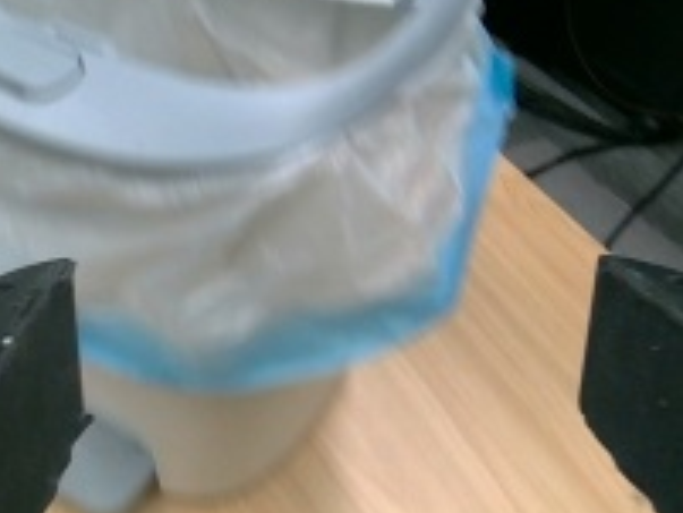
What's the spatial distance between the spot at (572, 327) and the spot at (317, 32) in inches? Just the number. 10.8
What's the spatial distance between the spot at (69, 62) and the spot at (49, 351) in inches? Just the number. 5.8
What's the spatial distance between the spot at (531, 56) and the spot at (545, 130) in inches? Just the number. 9.0
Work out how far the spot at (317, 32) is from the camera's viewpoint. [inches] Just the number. 13.1
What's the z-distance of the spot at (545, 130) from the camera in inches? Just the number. 70.7
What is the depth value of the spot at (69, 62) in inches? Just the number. 8.2
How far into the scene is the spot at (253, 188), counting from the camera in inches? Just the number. 7.9
